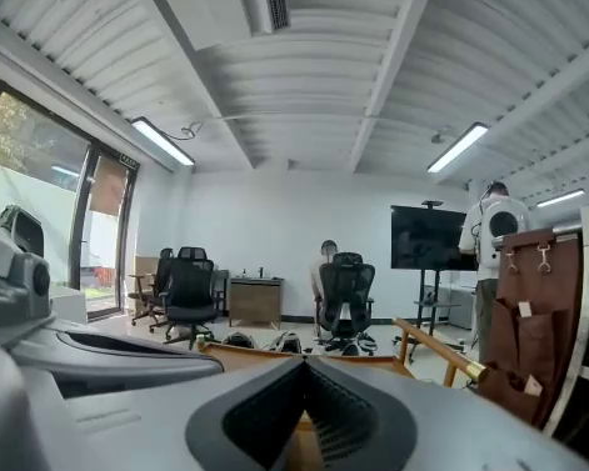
1. Which is at less depth: the spot at (419, 230) or the spot at (269, 264)?
The spot at (419, 230) is closer to the camera.
2. camera to the spot at (432, 159) distance pls
No need to be exact.
The depth is 269 cm.
3. Where along the depth axis is the spot at (151, 129), counting from the camera? No need to be exact.
Approximately 179 cm.
4. The spot at (419, 230) to the spot at (315, 171), how far? No need to be exact.
About 207 cm.
5. How much distance separates the camera from the spot at (315, 171)? No need to be exact.
Looks like 330 cm.
